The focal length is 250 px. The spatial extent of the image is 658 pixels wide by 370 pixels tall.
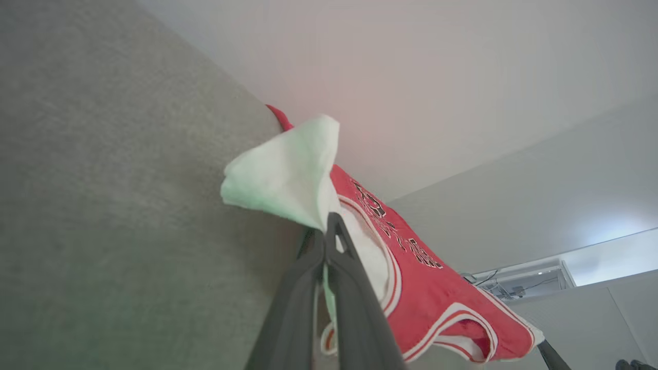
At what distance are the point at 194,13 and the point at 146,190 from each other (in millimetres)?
304

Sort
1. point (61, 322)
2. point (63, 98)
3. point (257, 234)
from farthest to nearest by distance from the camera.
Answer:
point (257, 234)
point (63, 98)
point (61, 322)

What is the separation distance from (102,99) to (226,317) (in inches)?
5.66

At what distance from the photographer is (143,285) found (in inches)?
4.64

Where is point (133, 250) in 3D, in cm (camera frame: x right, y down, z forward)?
(-9.4, 3.6, 12.1)

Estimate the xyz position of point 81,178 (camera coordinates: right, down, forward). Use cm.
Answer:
(-11.8, 0.0, 11.7)

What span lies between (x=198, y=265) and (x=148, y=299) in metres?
0.029

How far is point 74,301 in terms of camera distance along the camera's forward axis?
97mm

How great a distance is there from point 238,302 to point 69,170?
109 millimetres

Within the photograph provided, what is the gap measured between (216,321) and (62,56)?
0.560ft

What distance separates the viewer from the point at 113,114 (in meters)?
0.142

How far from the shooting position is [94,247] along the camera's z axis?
11.0cm

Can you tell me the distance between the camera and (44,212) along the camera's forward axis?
0.101m

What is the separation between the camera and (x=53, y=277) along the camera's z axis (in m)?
0.095

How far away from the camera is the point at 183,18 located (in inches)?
13.08

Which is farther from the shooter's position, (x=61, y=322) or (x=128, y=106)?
(x=128, y=106)

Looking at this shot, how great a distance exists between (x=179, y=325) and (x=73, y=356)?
0.132 ft

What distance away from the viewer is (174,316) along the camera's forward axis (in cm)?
12.2

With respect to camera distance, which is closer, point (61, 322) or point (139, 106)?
point (61, 322)

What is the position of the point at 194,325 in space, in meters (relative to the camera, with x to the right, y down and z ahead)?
(-0.068, 0.075, 0.127)

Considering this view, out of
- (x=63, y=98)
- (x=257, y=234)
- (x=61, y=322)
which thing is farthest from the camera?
(x=257, y=234)

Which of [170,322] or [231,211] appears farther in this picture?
[231,211]

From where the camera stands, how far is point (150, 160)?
14.8 centimetres
